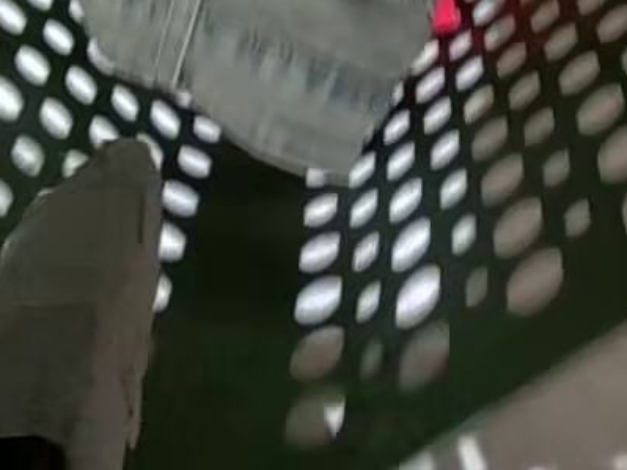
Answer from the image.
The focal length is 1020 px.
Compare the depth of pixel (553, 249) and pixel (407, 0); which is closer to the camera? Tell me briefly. Comparing pixel (553, 249) and pixel (407, 0), the smaller distance from the camera belongs to pixel (553, 249).
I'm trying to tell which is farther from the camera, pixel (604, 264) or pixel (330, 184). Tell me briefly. Between pixel (604, 264) and pixel (330, 184), the object deeper in the scene is pixel (330, 184).
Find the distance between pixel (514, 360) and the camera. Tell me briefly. From where the picture was taken, pixel (514, 360) is about 27.4 centimetres away.
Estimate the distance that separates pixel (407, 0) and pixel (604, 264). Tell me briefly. A string stretched from pixel (407, 0) to pixel (604, 264) would measure 17.2 centimetres.
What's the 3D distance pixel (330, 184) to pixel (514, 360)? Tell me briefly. distance from pixel (330, 184) to pixel (514, 360) is roughly 16.6 centimetres
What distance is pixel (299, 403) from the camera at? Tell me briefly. In camera coordinates, pixel (299, 403) has a depth of 33.2 centimetres.
